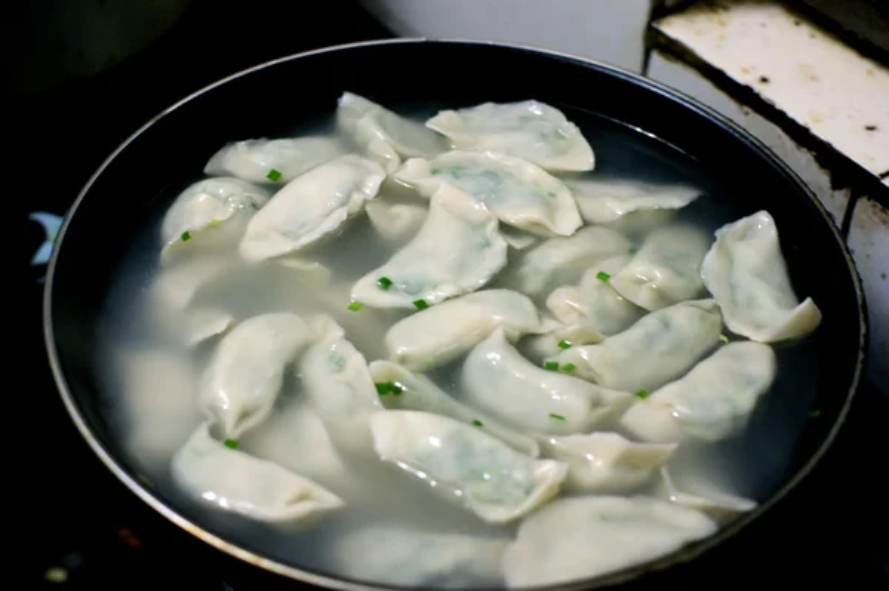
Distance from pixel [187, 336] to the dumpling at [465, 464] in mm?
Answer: 134 mm
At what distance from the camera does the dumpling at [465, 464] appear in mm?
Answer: 523 mm
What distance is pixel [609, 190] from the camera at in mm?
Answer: 639 mm
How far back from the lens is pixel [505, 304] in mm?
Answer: 573 mm
